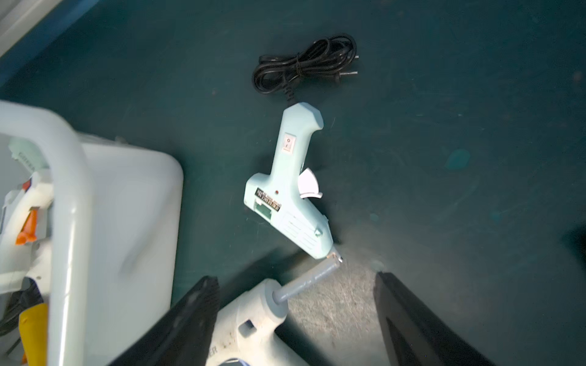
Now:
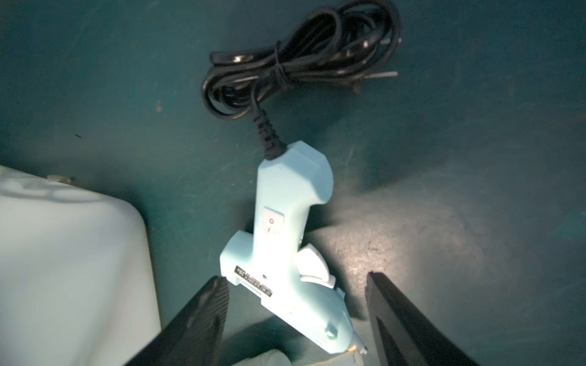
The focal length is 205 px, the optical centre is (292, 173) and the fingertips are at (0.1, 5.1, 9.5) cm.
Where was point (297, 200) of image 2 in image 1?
[305, 126]
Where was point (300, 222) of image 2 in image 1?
[304, 148]
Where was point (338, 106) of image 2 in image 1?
[326, 91]
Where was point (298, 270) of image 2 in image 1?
[299, 190]
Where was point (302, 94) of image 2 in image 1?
[307, 84]
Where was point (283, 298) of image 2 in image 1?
[287, 210]
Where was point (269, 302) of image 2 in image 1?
[276, 217]
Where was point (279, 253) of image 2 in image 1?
[289, 170]
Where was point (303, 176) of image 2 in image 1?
[310, 111]
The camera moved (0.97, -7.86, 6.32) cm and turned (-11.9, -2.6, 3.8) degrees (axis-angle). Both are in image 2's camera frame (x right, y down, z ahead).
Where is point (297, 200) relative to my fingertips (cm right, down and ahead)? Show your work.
Same point in image 1: (305, 126)
Lens distortion: small
Without the rotation = (305, 126) rotated by (11.9, 2.6, -3.8) degrees = (311, 77)
Disparity in y = 77 - 200 = -123 px
Pixels from centre = 77 - 173 = -96 px
Depth = (focal length * move down - pixels from centre * move ahead) / disparity = (205 * (-7.86) - (-96) * 6.32) / (-123) = (-1611.3 - (-606.72)) / (-123) = -1004.58 / (-123) = 8.2 cm
Right of the camera = (x - centre x) * depth / focal length = (297 - 292) * 8.2 / 205 = 0.2 cm
Down from the camera = (y - centre y) * depth / focal length = (200 - 173) * 8.2 / 205 = 1.1 cm
From the fingertips = (right, down, depth) - fingertips = (0.2, 1.1, 8.2) - (0.1, 5.1, 9.5) = (0.1, -4.0, -1.3) cm
Is that point where the fingertips would close? no
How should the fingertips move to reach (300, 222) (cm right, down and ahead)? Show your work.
Same point in image 1: (304, 148)
Lens distortion: small
Without the rotation = (304, 148) rotated by (11.9, 2.6, -3.8) degrees = (311, 102)
Disparity in y = 102 - 222 = -120 px
Pixels from centre = 102 - 173 = -71 px
Depth = (focal length * move down - pixels from centre * move ahead) / disparity = (205 * (-7.86) - (-71) * 6.32) / (-120) = (-1611.3 - (-448.72)) / (-120) = -1162.58 / (-120) = 9.7 cm
Right of the camera = (x - centre x) * depth / focal length = (300 - 292) * 9.7 / 205 = 0.4 cm
Down from the camera = (y - centre y) * depth / focal length = (222 - 173) * 9.7 / 205 = 2.3 cm
From the fingertips = (right, down, depth) - fingertips = (0.4, 2.3, 9.7) - (0.1, 5.1, 9.5) = (0.3, -2.8, 0.2) cm
Is that point where the fingertips would close? no
